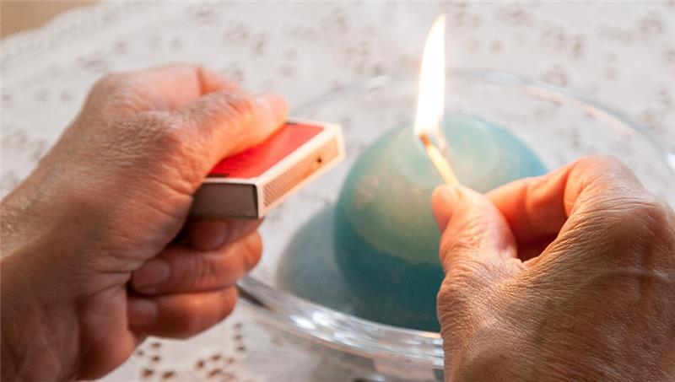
Q: What is the longest measurement of the matchbox located at (269, 171) (inches)? Format: JSON
A: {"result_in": 2.2}
Q: Distance from the matchbox located at (269, 171) to the match stick located at (439, 161) (inches)? Format: JSON
A: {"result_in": 2.3}
Q: Please tell me the depth of the matchbox located at (269, 171) as seen from the camera. Use inches. Format: JSON
A: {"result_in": 14.8}
